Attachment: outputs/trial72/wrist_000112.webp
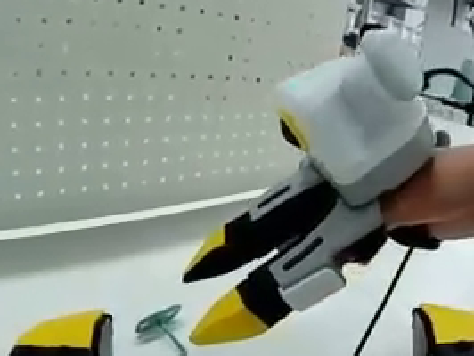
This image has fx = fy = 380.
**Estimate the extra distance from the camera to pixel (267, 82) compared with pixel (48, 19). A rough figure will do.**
0.20 metres.

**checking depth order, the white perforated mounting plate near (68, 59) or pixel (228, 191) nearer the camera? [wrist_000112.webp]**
The white perforated mounting plate near (68, 59).

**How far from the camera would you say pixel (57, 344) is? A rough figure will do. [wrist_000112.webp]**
0.09 metres.

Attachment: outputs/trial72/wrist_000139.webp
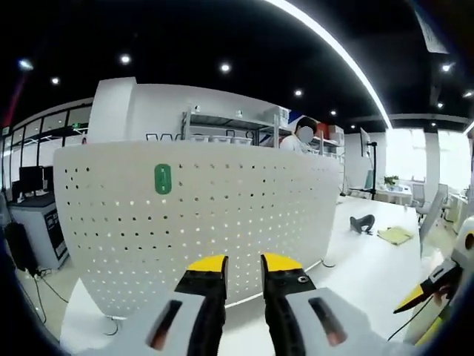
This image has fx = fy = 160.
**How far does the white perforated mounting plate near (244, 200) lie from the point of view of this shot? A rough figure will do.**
0.28 metres.

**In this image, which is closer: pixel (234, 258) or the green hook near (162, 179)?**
The green hook near (162, 179).

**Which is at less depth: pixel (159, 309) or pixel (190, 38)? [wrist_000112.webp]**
Pixel (159, 309).

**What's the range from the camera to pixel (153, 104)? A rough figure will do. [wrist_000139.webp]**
2.09 metres.

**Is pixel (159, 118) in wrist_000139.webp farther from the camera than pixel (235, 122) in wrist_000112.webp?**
Yes.

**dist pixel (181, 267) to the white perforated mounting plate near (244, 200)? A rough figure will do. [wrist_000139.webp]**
0.17 metres.

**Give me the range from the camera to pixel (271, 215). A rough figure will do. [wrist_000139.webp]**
0.32 metres.

